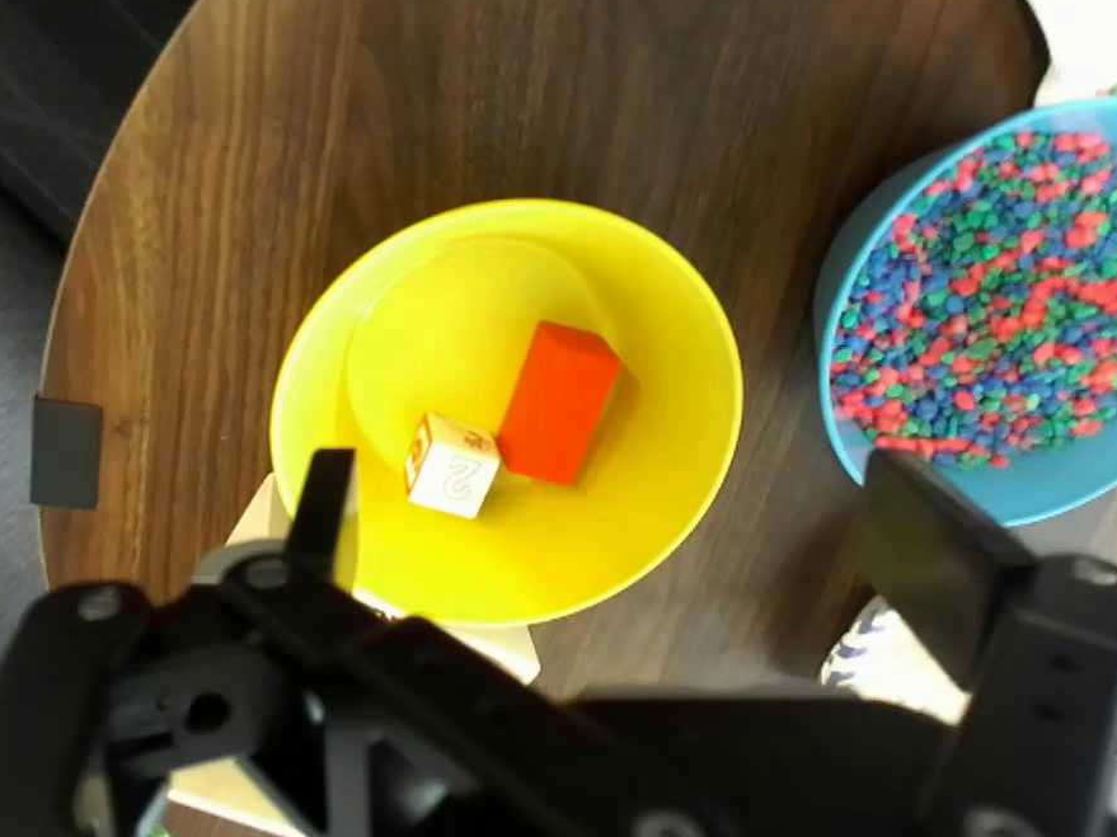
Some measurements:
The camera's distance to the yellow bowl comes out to 39.1 centimeters.
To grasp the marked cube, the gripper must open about 3.7 centimeters.
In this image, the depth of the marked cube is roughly 38.4 centimeters.
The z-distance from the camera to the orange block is 37.8 centimeters.
